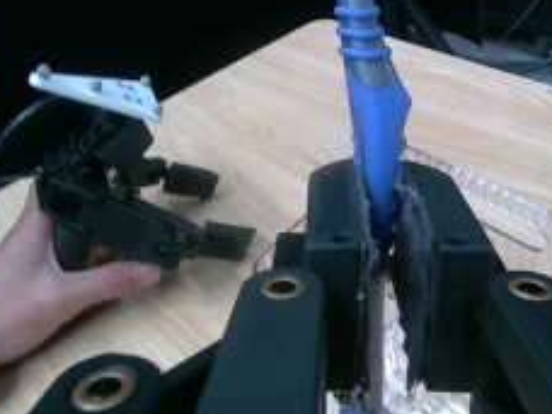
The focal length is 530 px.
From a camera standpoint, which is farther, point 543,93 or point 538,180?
point 543,93

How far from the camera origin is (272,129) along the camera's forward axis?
1.606 feet

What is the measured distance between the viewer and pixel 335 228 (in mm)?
81

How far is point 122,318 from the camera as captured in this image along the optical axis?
1.184 feet

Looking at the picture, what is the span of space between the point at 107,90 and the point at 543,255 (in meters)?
0.24

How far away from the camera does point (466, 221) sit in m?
0.08

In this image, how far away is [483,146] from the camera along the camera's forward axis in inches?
15.69

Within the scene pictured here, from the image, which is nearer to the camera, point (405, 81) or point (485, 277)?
point (485, 277)

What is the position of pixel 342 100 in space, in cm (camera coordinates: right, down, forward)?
(6.4, -10.2, 49.5)

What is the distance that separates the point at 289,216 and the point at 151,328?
0.404 feet

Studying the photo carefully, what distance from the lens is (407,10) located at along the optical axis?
4.968ft

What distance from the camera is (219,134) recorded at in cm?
50.5

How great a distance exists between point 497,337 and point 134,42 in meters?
1.16

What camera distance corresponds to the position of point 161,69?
1.18m

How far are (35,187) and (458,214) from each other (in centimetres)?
32.7

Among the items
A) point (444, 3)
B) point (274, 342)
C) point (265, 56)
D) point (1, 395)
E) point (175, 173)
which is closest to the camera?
point (274, 342)

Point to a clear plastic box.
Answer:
[538, 240]

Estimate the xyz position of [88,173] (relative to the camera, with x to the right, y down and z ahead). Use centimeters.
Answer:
(-10.9, -2.0, 32.0)
